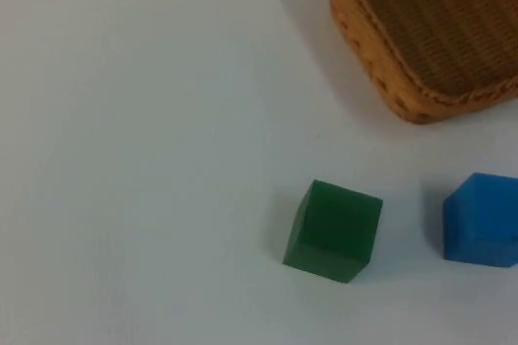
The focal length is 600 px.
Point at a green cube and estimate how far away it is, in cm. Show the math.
Location: (334, 231)
Edge pixels: (321, 276), (347, 190)
Size in the image = √((347 - 321)² + (276 - 190)²) = 90 px
Actual size ≈ 6.5 cm
Depth = focal length × actual size / size in the image = 600 × 6.5 / 90 = 43.3 cm
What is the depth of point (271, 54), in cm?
51.3
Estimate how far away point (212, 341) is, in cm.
41.5
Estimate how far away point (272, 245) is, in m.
0.446
